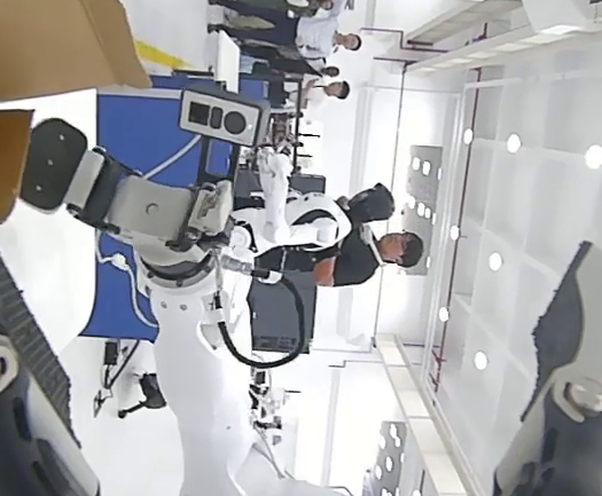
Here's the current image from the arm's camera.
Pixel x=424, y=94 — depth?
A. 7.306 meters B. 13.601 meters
A
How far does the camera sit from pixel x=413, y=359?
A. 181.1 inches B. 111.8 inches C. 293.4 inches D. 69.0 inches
C
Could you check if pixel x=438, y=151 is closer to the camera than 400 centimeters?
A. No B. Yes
A
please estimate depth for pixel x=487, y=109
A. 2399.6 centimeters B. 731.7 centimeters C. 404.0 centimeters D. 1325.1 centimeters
B
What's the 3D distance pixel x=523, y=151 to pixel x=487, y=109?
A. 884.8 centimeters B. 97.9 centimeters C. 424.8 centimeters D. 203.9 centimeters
B
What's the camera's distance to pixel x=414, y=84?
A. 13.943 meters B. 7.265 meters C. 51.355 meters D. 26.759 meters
B
